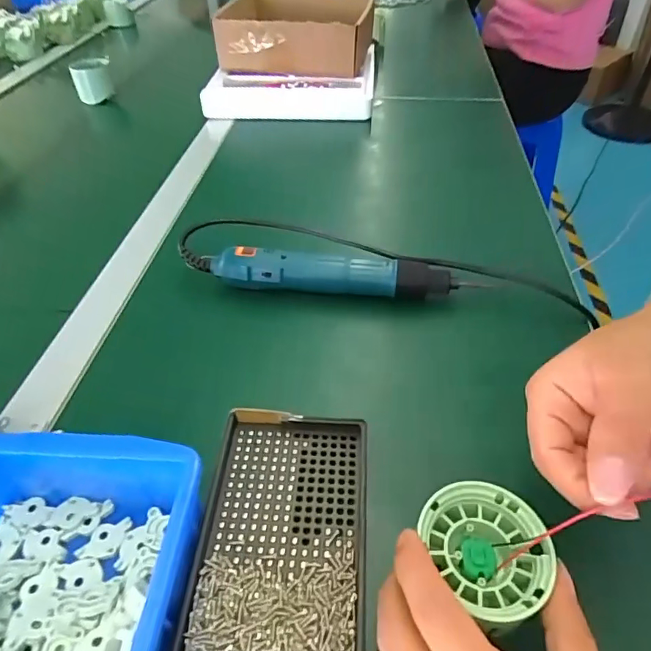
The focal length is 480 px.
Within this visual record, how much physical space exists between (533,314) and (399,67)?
3.770 feet

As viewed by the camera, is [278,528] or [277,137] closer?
[278,528]

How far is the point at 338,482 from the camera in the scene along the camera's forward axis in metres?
0.292

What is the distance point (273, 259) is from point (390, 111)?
0.435m

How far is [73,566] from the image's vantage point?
263mm

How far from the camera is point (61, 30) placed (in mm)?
1056

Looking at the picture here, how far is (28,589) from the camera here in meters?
0.255

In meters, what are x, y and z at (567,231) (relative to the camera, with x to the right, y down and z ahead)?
(0.877, -0.341, 1.741)

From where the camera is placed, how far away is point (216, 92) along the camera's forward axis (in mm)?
706

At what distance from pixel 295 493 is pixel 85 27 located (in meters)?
1.315

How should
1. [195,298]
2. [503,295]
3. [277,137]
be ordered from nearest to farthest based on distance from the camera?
[503,295] < [195,298] < [277,137]

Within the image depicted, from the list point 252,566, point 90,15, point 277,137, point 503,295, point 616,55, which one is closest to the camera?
point 252,566

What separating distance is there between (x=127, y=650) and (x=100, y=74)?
2.767 feet

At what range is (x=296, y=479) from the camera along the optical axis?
11.54 inches

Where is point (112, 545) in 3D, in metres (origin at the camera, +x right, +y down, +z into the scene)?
(-0.120, 0.124, 0.272)

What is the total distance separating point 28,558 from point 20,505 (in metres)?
0.035

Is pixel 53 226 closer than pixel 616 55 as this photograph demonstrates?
Yes

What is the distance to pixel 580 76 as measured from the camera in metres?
1.246

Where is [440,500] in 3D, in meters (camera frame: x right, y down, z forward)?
(0.059, 0.090, 0.246)

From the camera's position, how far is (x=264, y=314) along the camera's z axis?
0.428 meters

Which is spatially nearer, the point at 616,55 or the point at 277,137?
the point at 277,137

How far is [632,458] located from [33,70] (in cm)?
119.8

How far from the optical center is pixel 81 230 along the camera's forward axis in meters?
1.018
